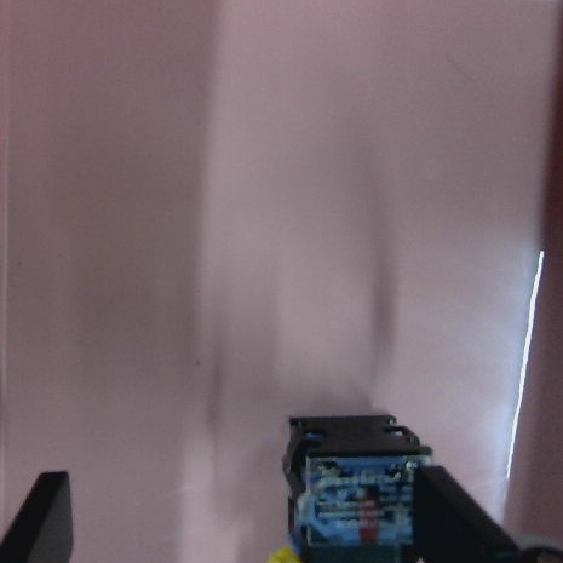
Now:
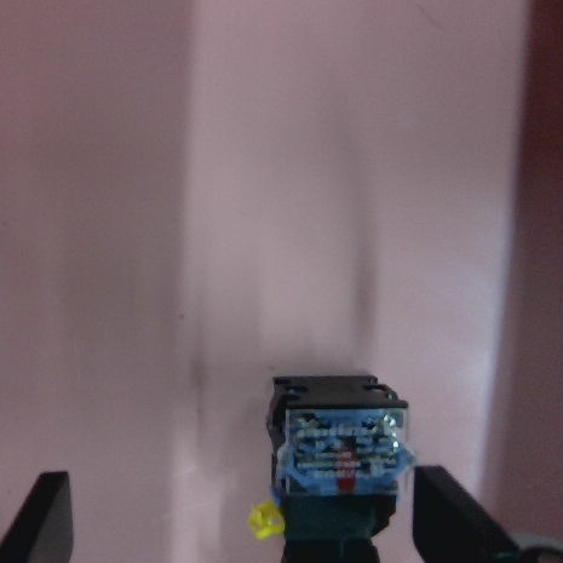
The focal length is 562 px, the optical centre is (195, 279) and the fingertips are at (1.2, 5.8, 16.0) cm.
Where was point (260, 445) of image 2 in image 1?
[276, 483]
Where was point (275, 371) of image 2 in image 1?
[291, 408]
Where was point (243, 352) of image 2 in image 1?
[259, 388]
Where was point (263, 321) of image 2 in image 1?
[279, 356]
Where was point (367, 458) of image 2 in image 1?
[390, 506]
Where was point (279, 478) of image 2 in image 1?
[298, 525]
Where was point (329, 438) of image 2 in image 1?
[352, 487]
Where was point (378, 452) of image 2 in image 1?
[402, 500]
